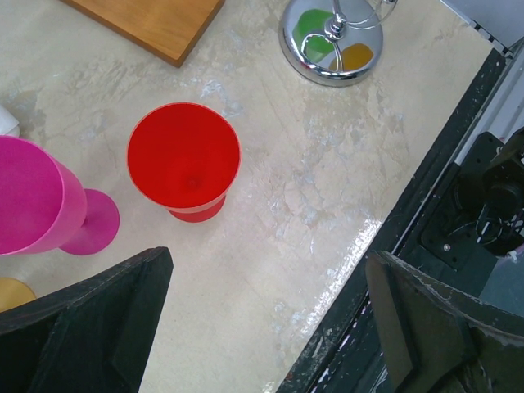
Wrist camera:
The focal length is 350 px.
<question>Turning the picture 90 degrees anticlockwise into portrait, which half would hold the red cup at [182, 151], the top or bottom?</question>
<answer>Bottom.</answer>
<question>In the camera's view, would moving the gripper a little to the right bring it sideways nearer to the red cup at [182, 151]?</question>
<answer>No.</answer>
<question>To slide the pink cup at [14, 205] to the horizontal centre of the photo, which way should it move, left or right?</question>
<answer>Right.</answer>
<question>Suppose the pink cup at [14, 205] were carried across to the other side of the gripper. Would the gripper then be to the right of it, as the camera sees it?</question>
<answer>No.</answer>
